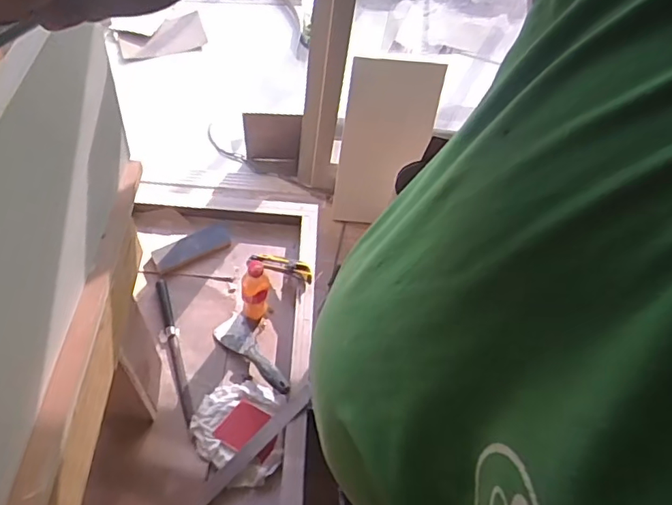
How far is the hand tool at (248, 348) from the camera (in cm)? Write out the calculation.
Opposite edges: (225, 321), (285, 394)
Physical size across the line of sight ≈ 18.9 cm
Size in the image = √((285 - 225)² + (394 - 321)²) = 94 px
Focal length ≈ 530 px
Depth = focal length × physical size / size in the image = 530 × 18.9 / 94 = 106.6 cm
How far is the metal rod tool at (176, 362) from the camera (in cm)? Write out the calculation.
Opposite edges: (159, 277), (189, 425)
Physical size across the line of sight ≈ 30.5 cm
Size in the image = √((189 - 159)² + (425 - 277)²) = 151 px
Depth = focal length × physical size / size in the image = 530 × 30.5 / 151 = 107.1 cm
